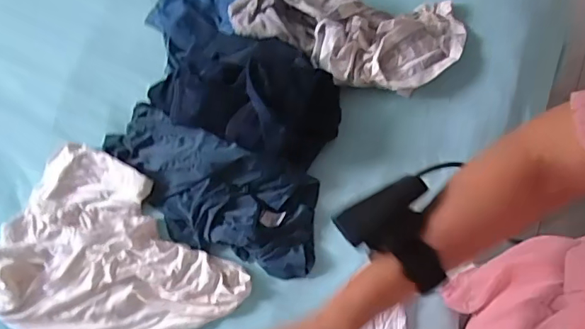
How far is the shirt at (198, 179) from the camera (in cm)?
70.8
